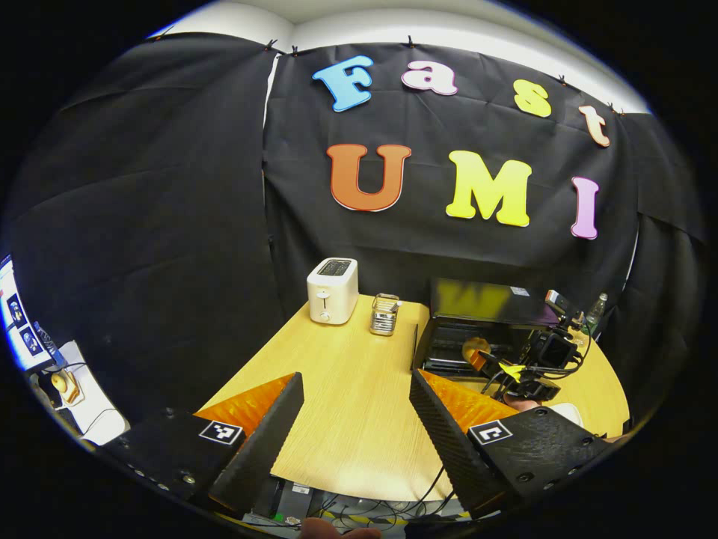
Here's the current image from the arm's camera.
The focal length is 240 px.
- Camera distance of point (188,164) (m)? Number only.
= 0.524
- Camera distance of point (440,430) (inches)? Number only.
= 3.2
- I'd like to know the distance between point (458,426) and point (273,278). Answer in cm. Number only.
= 99.3
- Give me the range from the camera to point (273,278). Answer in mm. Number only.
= 978
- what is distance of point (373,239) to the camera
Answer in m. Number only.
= 0.870
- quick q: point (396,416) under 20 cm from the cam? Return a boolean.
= False
